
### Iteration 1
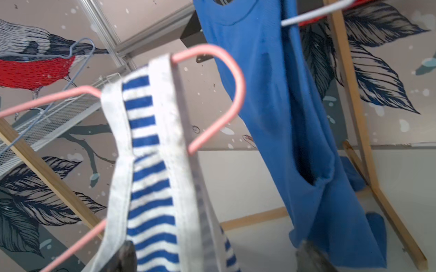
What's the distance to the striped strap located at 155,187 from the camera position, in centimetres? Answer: 11.9 cm.
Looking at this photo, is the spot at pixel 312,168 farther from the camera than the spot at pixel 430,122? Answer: Nope.
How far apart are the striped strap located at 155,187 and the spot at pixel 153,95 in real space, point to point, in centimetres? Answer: 4.3 cm.
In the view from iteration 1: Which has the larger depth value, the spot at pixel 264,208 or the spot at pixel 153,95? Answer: The spot at pixel 264,208.

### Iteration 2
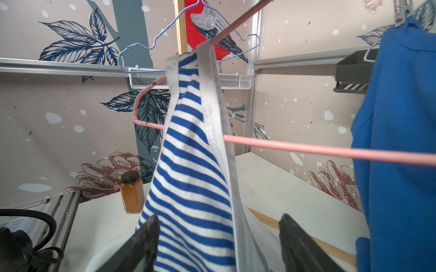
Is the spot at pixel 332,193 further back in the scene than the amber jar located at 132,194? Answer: Yep.
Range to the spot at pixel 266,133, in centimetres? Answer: 77.0 cm.
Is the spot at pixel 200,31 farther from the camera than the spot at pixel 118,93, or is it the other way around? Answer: The spot at pixel 200,31.
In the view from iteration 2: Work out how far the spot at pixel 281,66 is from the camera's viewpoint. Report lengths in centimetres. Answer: 60.0 cm.
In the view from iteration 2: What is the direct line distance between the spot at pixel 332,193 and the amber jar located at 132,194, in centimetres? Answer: 66.0 cm.
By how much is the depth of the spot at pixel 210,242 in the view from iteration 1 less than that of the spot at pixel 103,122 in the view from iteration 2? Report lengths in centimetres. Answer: 38.7 cm.
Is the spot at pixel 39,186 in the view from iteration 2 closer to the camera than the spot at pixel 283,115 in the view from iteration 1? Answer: Nope.
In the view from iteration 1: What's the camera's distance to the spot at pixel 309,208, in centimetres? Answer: 28.0 cm.
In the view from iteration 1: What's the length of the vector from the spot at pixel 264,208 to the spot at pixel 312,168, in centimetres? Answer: 32.5 cm.
